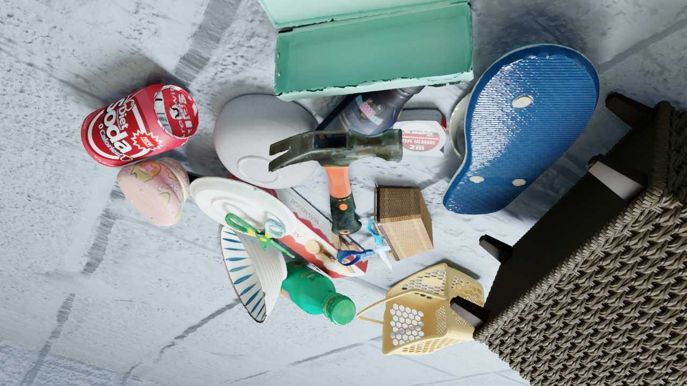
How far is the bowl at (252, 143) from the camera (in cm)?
59.7
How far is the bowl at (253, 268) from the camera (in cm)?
84.2
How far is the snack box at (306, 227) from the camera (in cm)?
76.7
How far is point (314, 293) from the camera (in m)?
0.79
